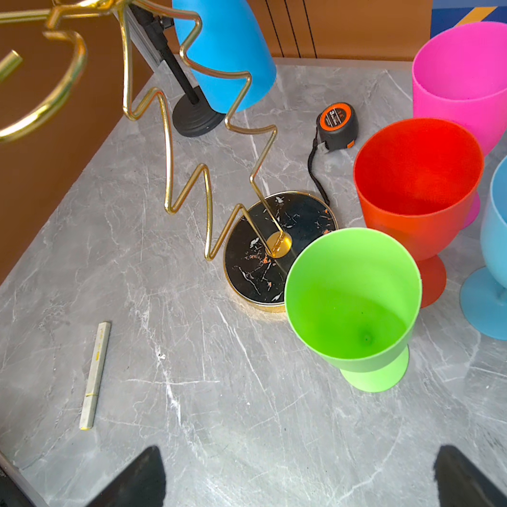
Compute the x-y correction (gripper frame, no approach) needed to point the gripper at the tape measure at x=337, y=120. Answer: Go 4.6cm right and 7.3cm up.
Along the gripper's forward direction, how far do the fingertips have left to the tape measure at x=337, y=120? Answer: 42.3cm along the approach axis.
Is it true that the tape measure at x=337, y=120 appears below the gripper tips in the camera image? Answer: No.
